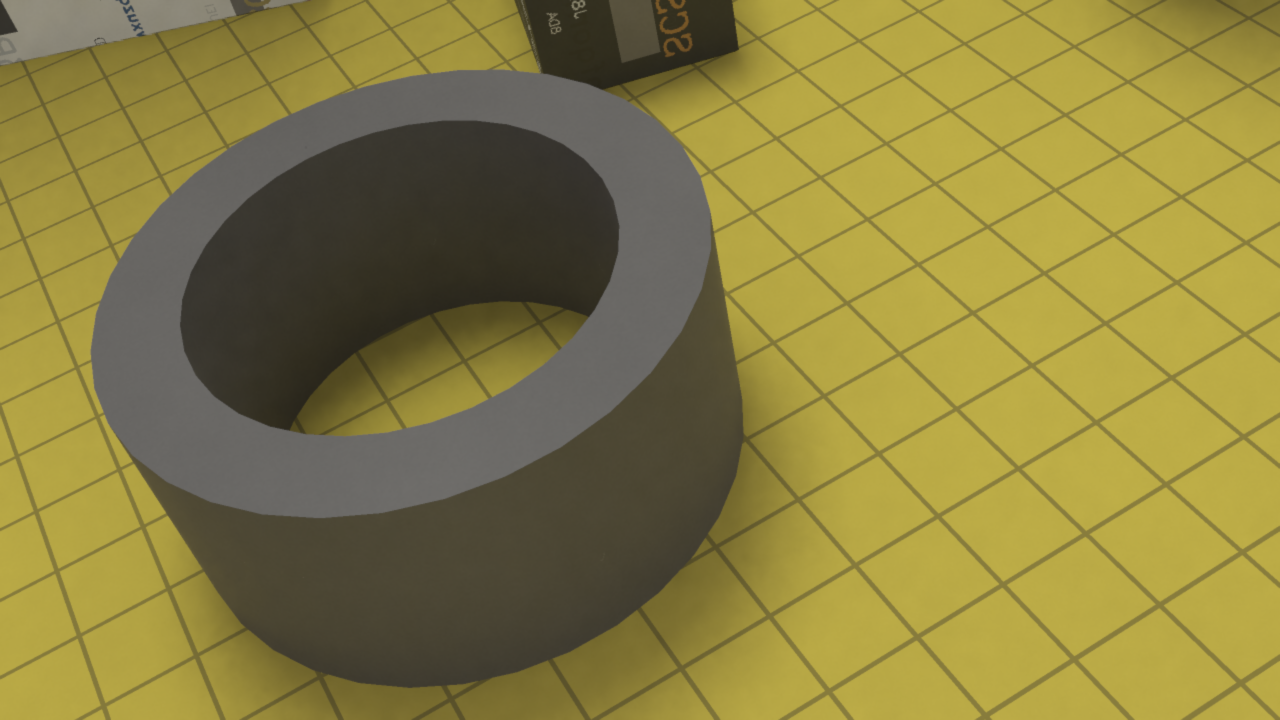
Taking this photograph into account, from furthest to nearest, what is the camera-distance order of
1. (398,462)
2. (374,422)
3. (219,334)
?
(374,422), (219,334), (398,462)

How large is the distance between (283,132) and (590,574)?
0.11 metres

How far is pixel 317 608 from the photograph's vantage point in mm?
238

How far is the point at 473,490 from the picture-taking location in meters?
0.22

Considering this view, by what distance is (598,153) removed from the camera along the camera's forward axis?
26.4 centimetres

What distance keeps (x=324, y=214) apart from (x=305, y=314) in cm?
2.1

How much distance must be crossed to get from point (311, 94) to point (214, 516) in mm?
175

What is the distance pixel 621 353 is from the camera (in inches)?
9.07

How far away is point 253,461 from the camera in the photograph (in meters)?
0.23

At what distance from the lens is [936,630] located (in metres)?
0.24

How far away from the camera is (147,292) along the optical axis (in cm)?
25.9

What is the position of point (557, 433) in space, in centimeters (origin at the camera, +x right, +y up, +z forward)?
(-1.2, -1.1, 22.1)

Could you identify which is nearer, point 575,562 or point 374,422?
point 575,562

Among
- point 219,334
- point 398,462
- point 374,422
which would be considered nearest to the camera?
point 398,462

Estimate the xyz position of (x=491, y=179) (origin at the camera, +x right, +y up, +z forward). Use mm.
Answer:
(-29, 35, 287)

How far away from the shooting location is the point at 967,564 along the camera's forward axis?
0.25 m

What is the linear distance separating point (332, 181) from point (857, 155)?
115mm

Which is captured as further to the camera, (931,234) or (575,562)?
(931,234)

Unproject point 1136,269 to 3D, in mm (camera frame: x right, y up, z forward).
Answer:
(96, 18, 290)

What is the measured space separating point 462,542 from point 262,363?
8.1cm

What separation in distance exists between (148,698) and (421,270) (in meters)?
0.10

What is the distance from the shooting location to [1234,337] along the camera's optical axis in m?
0.28

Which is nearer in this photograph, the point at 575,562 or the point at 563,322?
the point at 575,562
